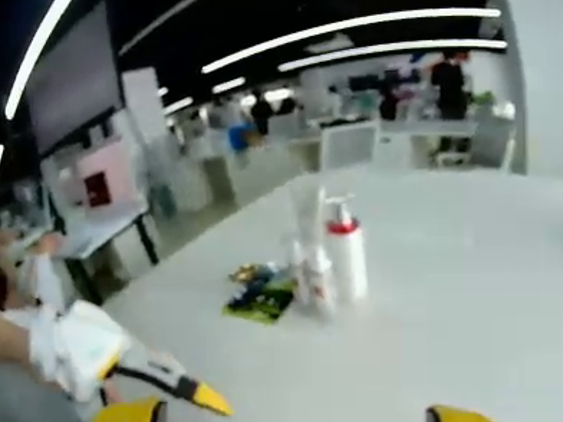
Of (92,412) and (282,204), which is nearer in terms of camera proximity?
(92,412)

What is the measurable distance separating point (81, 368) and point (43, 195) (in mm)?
1506

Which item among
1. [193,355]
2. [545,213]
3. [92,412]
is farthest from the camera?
[545,213]

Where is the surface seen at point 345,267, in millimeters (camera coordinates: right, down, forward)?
(91, 80, 423)

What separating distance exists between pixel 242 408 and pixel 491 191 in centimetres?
88.7

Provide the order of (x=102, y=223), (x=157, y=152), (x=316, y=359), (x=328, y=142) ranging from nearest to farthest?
1. (x=316, y=359)
2. (x=102, y=223)
3. (x=328, y=142)
4. (x=157, y=152)

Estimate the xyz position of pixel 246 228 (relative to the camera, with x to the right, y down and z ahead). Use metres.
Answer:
(-0.100, 0.051, 0.871)

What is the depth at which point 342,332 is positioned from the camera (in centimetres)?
38.8

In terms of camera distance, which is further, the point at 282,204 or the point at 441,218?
the point at 282,204

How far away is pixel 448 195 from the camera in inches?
31.39

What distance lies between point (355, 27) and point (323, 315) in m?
5.59

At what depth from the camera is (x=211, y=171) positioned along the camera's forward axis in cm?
405.0

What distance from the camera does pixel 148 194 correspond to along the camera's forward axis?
4.28 meters

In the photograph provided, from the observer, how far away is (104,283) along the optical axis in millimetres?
2004

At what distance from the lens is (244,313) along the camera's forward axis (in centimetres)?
47.9

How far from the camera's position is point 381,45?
15.112ft

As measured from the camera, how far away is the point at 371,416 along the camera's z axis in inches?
9.86

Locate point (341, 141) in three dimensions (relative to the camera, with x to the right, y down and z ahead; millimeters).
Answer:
(384, -466, 1950)

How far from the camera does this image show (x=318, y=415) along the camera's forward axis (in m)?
0.27

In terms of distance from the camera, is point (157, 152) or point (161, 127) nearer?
point (157, 152)

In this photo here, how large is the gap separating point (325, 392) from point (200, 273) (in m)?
0.45

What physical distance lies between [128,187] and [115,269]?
1.52 meters

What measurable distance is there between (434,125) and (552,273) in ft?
8.68
